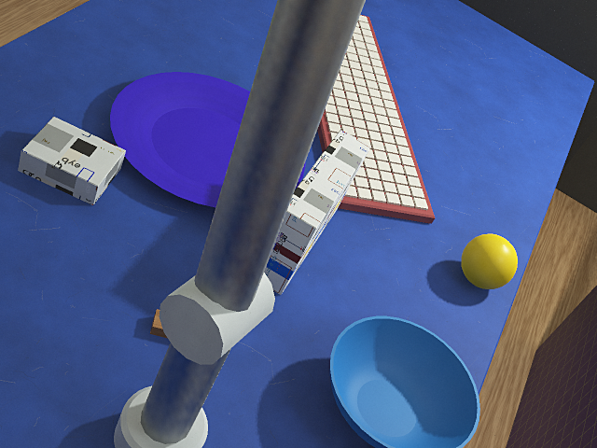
[INFO] estimated depth of pixel <317, 148>: 1.035 metres.
[INFO] depth reading for the box seen at <71, 161>: 0.831 metres.
[INFO] the plate seen at <180, 131>–the ball seen at <489, 261> distance: 0.382 metres.
[INFO] the ball seen at <489, 261> range from camera: 0.917 metres.
[INFO] pixel <336, 98> compared to the bowl seen at <402, 385>, nearer: The bowl seen at <402, 385>.
[INFO] the plate seen at <180, 131> depth estimate: 0.960 metres.
[INFO] the box seen at <71, 161> distance from the bowl seen at <402, 385>: 0.397 metres.
[INFO] pixel <396, 133> distance from lens: 1.089 metres.
